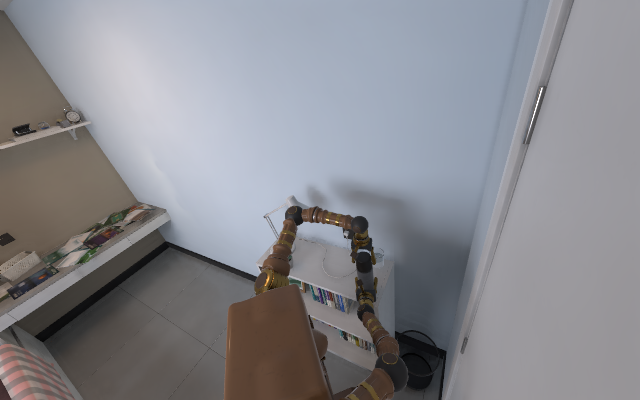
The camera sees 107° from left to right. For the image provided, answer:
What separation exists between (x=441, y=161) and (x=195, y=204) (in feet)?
6.75

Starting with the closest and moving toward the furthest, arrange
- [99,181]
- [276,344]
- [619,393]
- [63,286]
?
[619,393]
[276,344]
[63,286]
[99,181]

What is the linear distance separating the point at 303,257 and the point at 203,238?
1558 mm

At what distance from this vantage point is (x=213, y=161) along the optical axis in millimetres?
1680

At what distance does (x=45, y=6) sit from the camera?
1.61 meters

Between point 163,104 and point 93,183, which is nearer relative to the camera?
point 163,104

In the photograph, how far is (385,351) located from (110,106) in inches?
100.91

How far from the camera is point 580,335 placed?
0.18m

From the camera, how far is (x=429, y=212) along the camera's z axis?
1089 millimetres

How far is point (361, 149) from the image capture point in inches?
42.39

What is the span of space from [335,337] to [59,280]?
7.488 ft

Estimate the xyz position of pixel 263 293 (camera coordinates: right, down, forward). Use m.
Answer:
(-0.182, 0.301, 0.770)

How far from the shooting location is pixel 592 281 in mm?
179

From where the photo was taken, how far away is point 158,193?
2466 mm

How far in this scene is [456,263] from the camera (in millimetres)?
1174

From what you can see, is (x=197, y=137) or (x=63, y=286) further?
(x=63, y=286)

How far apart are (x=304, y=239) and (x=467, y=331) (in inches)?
41.94

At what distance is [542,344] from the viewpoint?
0.24 m

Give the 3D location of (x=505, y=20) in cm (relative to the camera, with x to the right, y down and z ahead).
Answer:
(50.5, -48.9, 65.2)

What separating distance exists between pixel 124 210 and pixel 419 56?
10.475 feet

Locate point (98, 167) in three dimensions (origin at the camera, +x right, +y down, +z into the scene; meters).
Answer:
(-2.348, -0.344, 2.539)

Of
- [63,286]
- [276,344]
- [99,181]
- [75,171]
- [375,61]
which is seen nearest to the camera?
[276,344]

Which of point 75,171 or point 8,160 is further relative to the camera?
point 75,171
